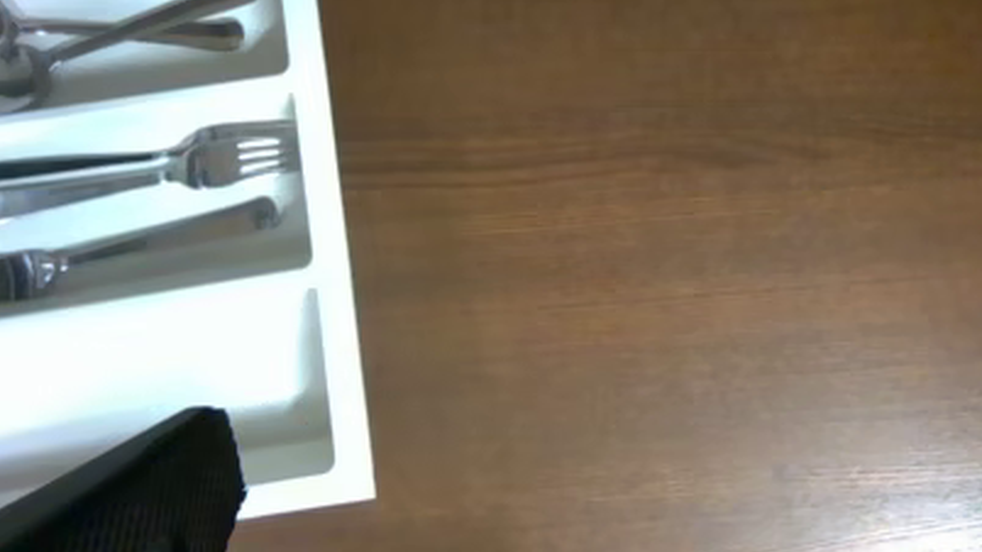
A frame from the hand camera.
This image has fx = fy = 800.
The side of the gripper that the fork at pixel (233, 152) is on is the left.
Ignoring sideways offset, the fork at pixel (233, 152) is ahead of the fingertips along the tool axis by 13.1 inches.
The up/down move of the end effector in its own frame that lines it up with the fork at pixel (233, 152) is 4.4 inches down.
